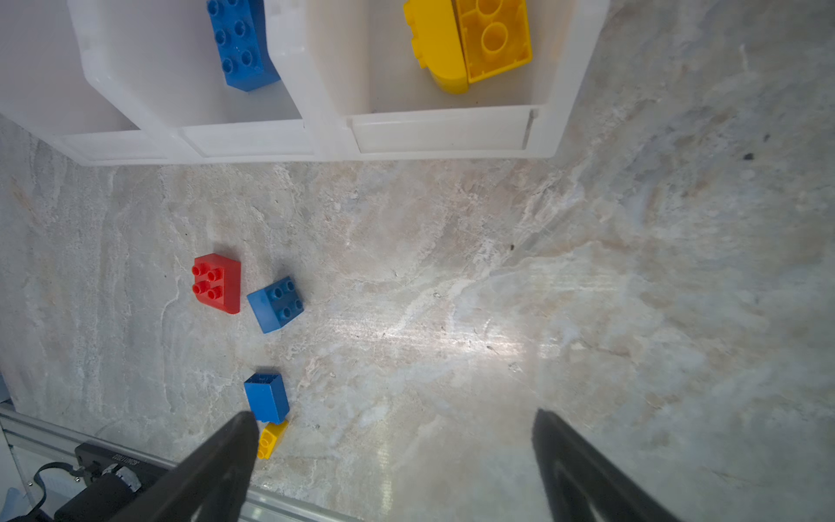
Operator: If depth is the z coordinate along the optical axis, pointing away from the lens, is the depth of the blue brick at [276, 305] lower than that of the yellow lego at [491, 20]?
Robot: No.
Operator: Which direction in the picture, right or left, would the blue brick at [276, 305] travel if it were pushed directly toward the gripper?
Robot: Right.
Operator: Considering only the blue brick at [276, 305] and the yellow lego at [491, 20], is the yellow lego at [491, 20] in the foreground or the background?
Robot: The foreground.
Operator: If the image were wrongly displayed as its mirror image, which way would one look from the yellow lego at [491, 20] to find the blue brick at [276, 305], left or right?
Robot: Right.
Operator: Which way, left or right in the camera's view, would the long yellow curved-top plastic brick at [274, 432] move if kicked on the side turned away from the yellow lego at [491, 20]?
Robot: Right.
